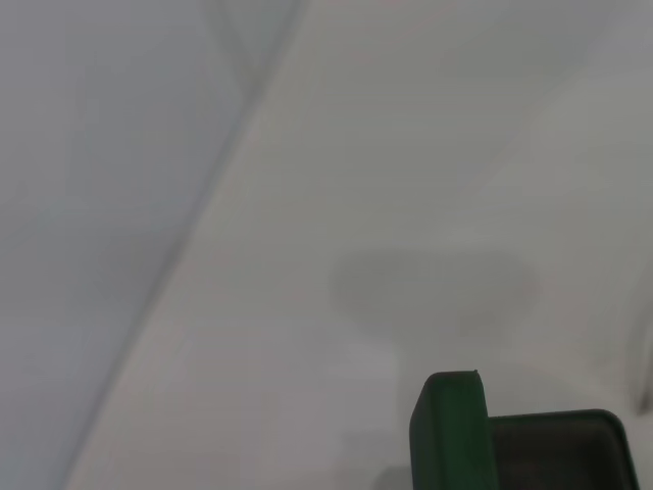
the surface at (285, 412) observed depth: 32.1 cm
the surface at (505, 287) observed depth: 32.3 cm
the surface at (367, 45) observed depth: 46.0 cm
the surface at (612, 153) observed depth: 34.7 cm
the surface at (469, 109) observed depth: 39.6 cm
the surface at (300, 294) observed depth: 35.8 cm
